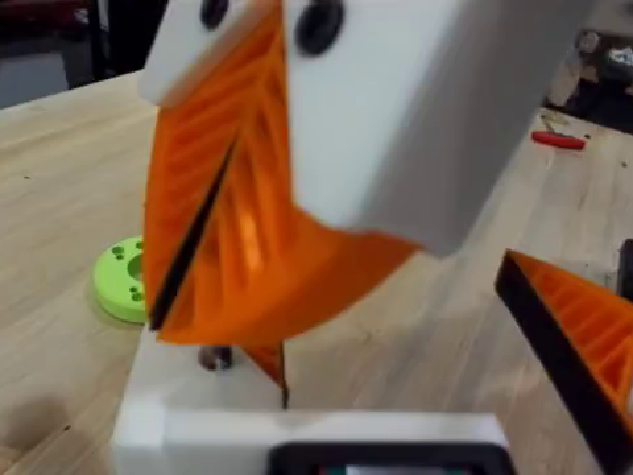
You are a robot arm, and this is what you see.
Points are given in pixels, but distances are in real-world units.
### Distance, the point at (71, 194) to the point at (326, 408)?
Around 0.33 meters.

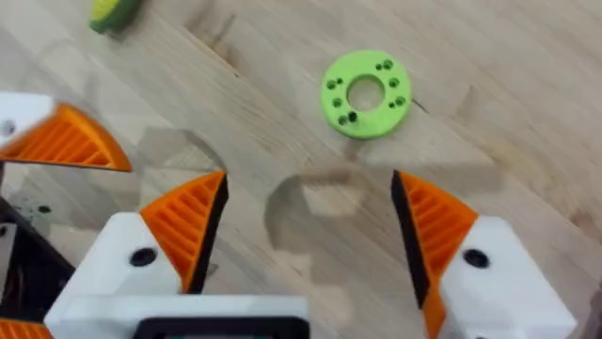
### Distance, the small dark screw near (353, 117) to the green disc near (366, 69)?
Around 0.05 meters.

